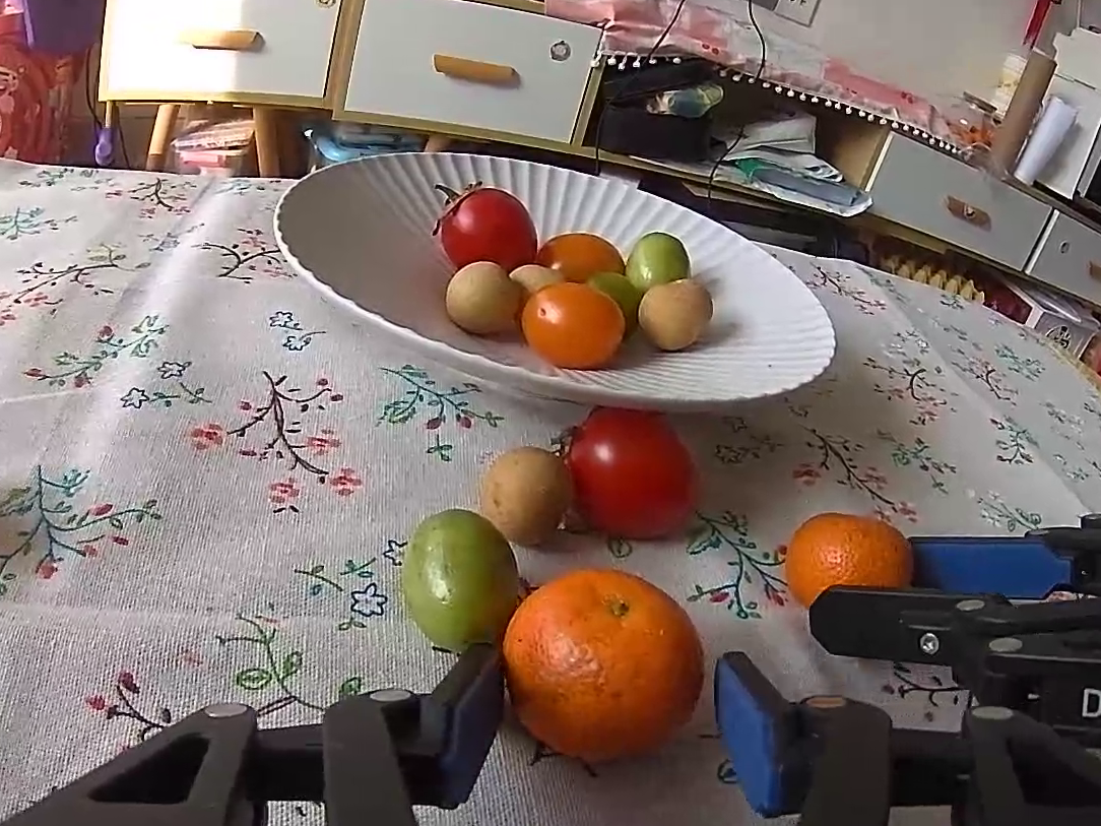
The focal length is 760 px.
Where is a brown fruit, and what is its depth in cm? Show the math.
Position in the image: (526, 496)
Opposite edges: (484, 473), (567, 515)
Size in pixels = √((567 - 484)² + (515 - 473)²) = 93 px
Actual size ≈ 2.4 cm
Distance from the camera = focal length · actual size / size in pixels = 760 · 2.4 / 93 = 19.6 cm
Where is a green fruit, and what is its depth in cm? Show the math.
Position in the image: (460, 578)
Opposite edges: (402, 591), (517, 568)
Size in pixels = √((517 - 402)² + (591 - 568)²) = 117 px
Actual size ≈ 2.6 cm
Distance from the camera = focal length · actual size / size in pixels = 760 · 2.6 / 117 = 16.9 cm
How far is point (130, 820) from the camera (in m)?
0.061
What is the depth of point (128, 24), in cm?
77.6
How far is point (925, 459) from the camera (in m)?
0.304
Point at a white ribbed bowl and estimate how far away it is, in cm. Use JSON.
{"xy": [388, 224], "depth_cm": 28.0}
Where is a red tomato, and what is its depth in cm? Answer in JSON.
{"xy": [631, 470], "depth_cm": 20.4}
